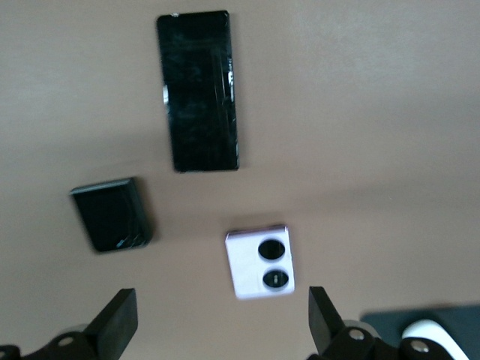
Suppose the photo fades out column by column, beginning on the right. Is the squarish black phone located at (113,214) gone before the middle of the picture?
No.

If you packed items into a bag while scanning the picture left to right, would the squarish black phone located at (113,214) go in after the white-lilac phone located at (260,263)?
No.

